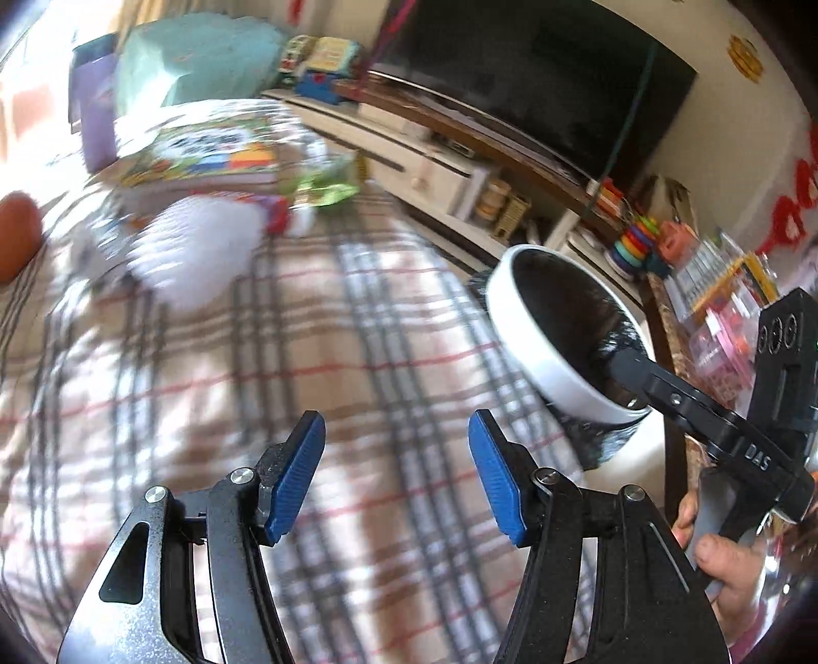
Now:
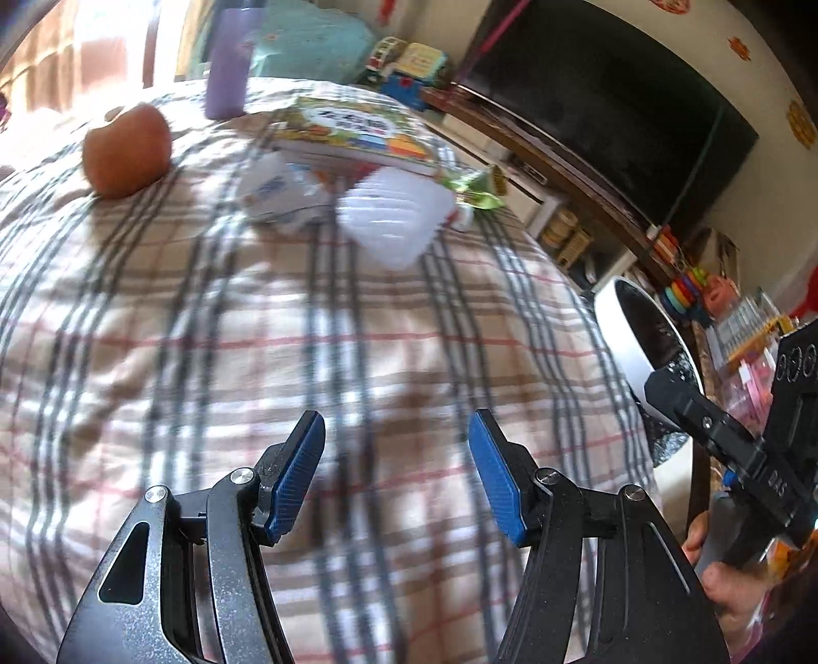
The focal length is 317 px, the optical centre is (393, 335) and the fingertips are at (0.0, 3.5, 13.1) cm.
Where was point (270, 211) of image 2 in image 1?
[94, 276]
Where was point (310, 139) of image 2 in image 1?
[149, 179]
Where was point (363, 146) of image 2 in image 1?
[199, 171]
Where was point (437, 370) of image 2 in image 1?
[222, 419]
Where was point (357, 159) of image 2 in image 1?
[190, 188]
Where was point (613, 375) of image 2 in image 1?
[504, 376]
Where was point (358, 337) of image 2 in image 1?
[152, 394]
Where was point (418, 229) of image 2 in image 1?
[198, 264]
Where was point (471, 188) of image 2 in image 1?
[316, 184]
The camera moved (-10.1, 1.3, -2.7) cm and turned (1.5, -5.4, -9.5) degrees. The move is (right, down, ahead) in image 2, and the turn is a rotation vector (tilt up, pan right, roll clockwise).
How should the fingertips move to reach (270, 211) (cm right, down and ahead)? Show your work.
In image 1: (94, 276)
Lens distortion: too large to triangulate
Depth ≈ 18.3 cm
Right of the camera ≈ -8.0 cm
Down from the camera ≈ -8.1 cm
Offset = (right, down, depth) - fingertips = (-8.0, -8.1, 18.3) - (0.0, 3.5, 13.1) = (-8.0, -11.6, 5.2) cm
If I closed now, would that point be between the fingertips? no
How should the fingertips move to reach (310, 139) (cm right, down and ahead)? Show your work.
In image 1: (149, 179)
Lens distortion: too large to triangulate
Depth ≈ 24.8 cm
Right of the camera ≈ -7.8 cm
Down from the camera ≈ -18.5 cm
Offset = (right, down, depth) - fingertips = (-7.8, -18.5, 24.8) - (0.0, 3.5, 13.1) = (-7.8, -22.0, 11.7) cm
If I closed now, would that point be between the fingertips? no
